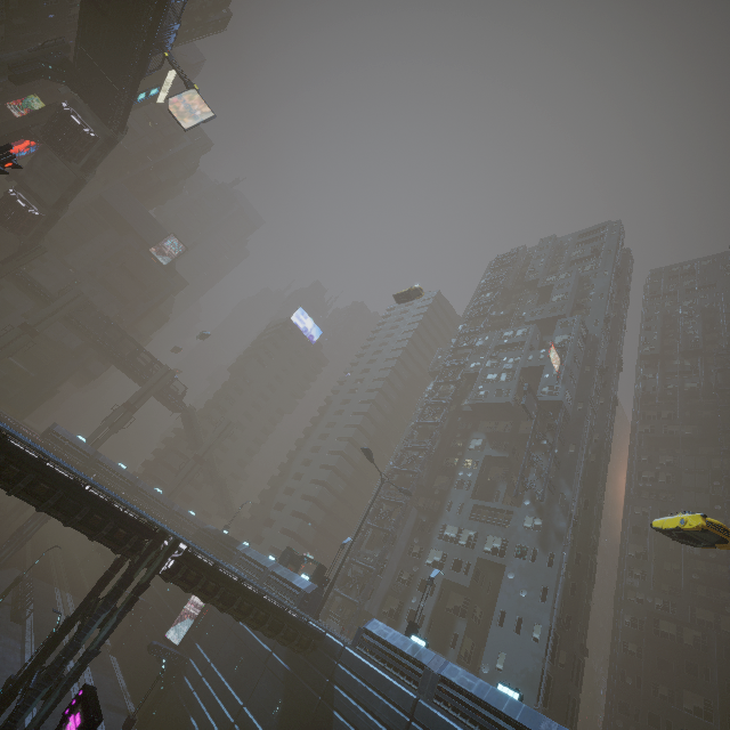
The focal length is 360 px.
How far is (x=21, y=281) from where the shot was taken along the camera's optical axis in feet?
171

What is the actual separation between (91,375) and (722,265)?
420 ft

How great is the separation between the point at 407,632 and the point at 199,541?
1194 inches

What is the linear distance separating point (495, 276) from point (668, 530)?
200 ft

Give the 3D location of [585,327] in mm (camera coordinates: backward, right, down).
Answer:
(-49562, 29970, -5034)

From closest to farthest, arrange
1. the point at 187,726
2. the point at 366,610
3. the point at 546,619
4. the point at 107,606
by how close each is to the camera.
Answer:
the point at 107,606 < the point at 187,726 < the point at 546,619 < the point at 366,610

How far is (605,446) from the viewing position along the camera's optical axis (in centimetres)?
4506

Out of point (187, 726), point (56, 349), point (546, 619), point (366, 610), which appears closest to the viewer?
point (187, 726)

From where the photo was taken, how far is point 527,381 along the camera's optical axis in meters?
49.3

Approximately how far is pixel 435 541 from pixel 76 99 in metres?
60.5

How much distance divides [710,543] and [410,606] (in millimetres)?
28704

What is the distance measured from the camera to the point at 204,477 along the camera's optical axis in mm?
69500

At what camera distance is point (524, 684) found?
27875 mm

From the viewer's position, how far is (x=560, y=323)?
50.3m

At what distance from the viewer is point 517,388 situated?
47.0 metres

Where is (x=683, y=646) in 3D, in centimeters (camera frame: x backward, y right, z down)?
(-4044, 3532, 3115)

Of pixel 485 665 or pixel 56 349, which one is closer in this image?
pixel 485 665

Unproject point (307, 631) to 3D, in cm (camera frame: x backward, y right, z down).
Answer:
(-2367, -374, 1727)

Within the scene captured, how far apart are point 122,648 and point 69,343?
47.7 metres

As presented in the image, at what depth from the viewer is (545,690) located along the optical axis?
2848 centimetres

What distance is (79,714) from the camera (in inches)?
562

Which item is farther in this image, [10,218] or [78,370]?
[78,370]

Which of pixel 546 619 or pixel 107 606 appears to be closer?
pixel 107 606
